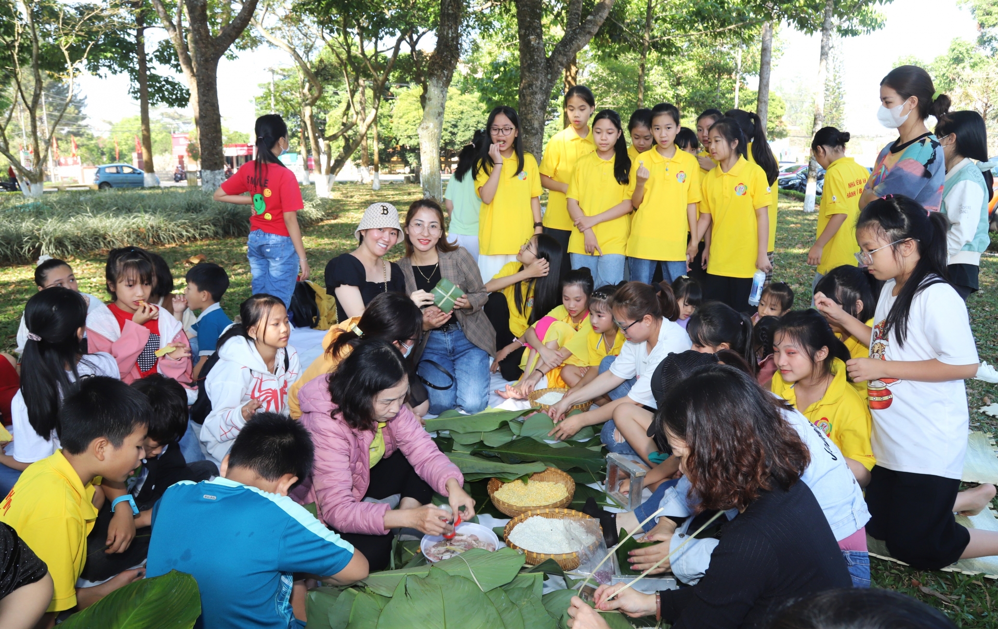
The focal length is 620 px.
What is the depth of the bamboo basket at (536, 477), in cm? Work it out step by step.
Edges: (490, 499), (575, 484)
Real span ≈ 36.6 cm
Span in pixels = √((575 − 490)² + (499 − 484)²) = 86 px
Depth = focal length × real span ÷ span in pixels = 620 × 36.6 ÷ 86 = 263.9 cm
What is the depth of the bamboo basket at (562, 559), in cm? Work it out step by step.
Edges: (514, 516), (590, 516)
Real span ≈ 25.8 cm
Span in pixels = 590 − 514 = 76 px
Depth = focal length × real span ÷ span in pixels = 620 × 25.8 ÷ 76 = 210.5 cm
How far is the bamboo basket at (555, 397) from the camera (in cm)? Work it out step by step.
Edges: (527, 398), (591, 402)
Real span ≈ 36.3 cm
Span in pixels = √((591 − 527)² + (402 − 398)²) = 64 px
Depth = focal length × real span ÷ span in pixels = 620 × 36.3 ÷ 64 = 351.7 cm
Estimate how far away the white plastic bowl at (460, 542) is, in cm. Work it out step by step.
Edges: (420, 549), (496, 536)
Real span ≈ 28.0 cm
Span in pixels = √((496 − 420)² + (549 − 536)²) = 77 px
Depth = focal length × real span ÷ span in pixels = 620 × 28.0 ÷ 77 = 225.5 cm
